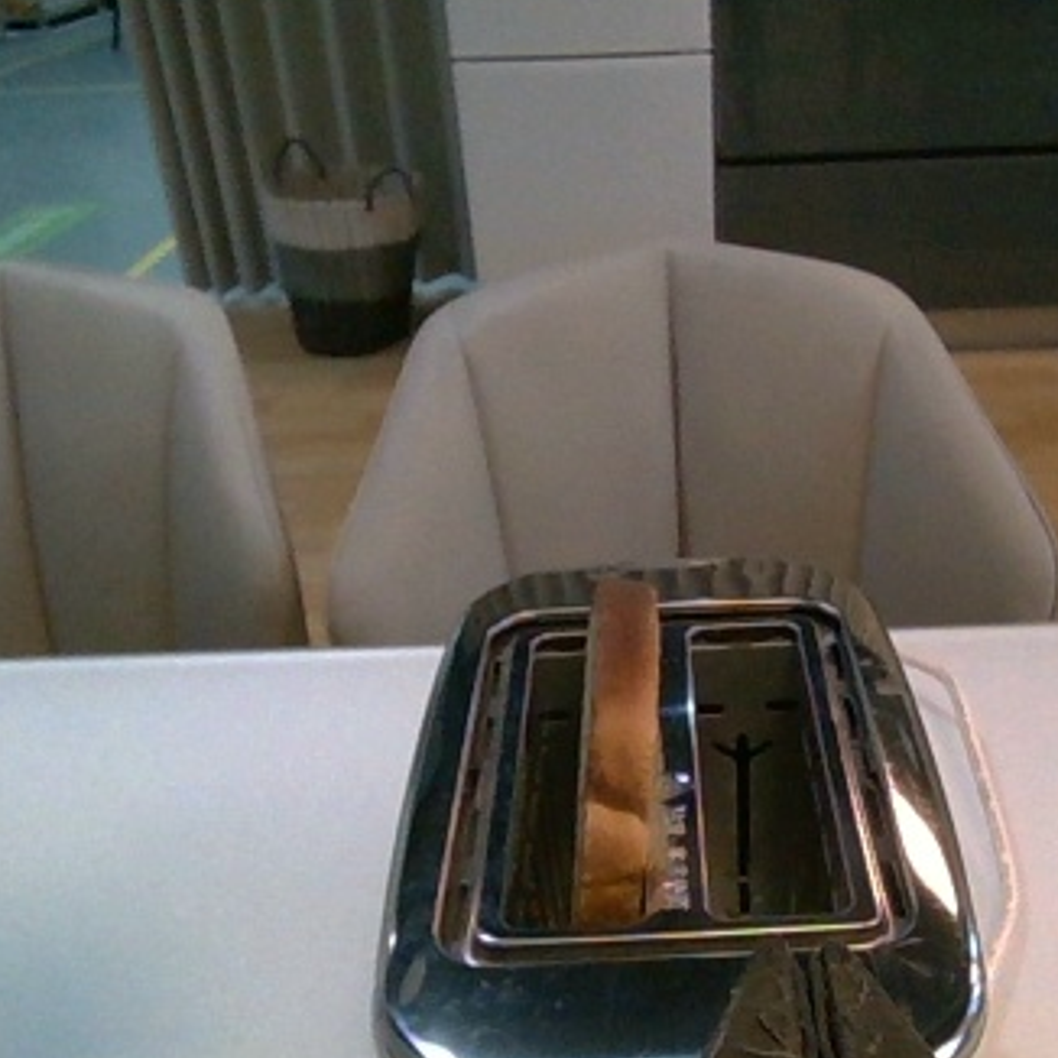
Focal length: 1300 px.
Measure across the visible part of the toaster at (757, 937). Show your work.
Physical span ≈ 15.2 cm
Edges: (374, 1025), (969, 889)
Span in the image = √((969 - 374)² + (1025 - 889)²) = 610 px
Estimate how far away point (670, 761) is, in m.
0.376
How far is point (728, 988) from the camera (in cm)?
30.3
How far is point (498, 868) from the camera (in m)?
0.344
